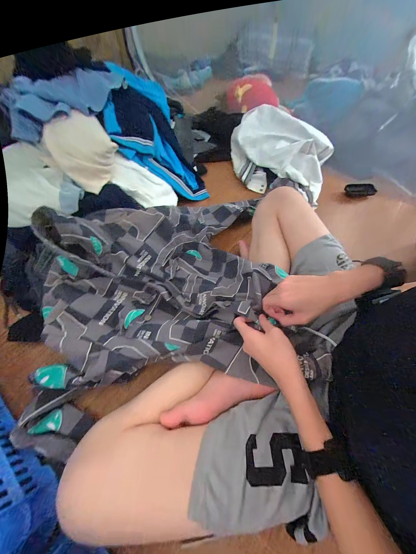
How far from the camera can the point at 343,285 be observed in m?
0.323

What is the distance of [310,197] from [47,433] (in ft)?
3.051

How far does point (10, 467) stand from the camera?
0.285m

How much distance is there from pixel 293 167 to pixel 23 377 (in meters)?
0.984

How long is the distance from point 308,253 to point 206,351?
315 millimetres

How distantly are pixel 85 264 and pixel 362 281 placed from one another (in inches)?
20.10

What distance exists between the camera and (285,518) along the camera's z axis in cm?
25.0

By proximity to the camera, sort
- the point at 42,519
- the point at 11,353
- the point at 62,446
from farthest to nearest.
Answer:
the point at 11,353
the point at 62,446
the point at 42,519

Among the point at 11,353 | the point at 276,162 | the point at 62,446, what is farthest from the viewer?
the point at 276,162

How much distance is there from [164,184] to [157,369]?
0.506 metres

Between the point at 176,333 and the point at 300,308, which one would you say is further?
the point at 176,333

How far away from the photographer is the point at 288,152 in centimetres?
75.5

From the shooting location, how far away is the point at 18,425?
312 mm

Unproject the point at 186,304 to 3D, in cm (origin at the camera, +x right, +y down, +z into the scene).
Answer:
(-4.9, 6.4, 44.1)

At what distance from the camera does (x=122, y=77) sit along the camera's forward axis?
22.94 inches

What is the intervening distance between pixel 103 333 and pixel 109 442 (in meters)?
0.180

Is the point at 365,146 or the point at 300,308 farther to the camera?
the point at 365,146

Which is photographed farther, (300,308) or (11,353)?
(11,353)

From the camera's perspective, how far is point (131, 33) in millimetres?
903

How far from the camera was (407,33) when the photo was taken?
1311 mm

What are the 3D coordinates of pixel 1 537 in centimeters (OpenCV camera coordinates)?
(-23.2, 29.3, 21.7)

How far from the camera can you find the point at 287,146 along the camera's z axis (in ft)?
2.448

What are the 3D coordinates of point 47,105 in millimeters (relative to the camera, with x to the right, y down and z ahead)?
(-383, -408, 461)
